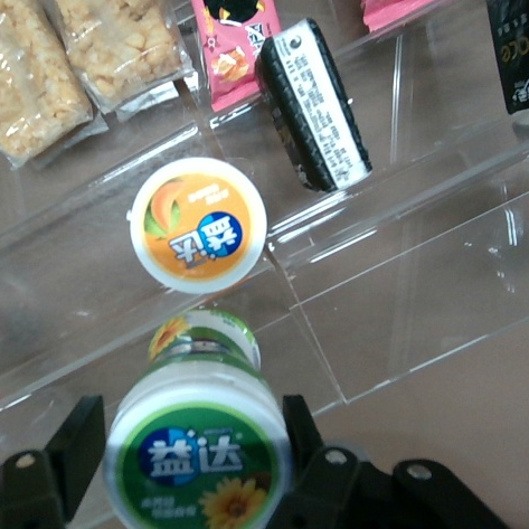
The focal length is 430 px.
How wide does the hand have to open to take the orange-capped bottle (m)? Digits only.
0.05
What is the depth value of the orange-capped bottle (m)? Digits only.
0.17
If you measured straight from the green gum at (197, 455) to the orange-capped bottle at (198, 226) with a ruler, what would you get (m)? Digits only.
0.08
